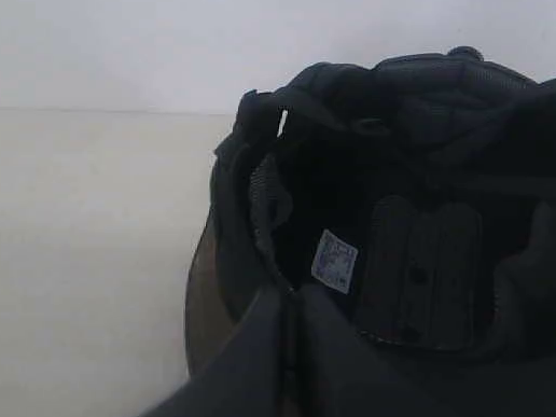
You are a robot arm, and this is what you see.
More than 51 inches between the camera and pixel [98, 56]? no
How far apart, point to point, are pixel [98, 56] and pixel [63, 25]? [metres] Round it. ~0.05 metres
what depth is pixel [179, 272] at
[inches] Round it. ~16 inches
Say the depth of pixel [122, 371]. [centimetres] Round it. ~33 centimetres
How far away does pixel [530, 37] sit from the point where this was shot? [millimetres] ~598 millimetres
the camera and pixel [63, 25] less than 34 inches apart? yes
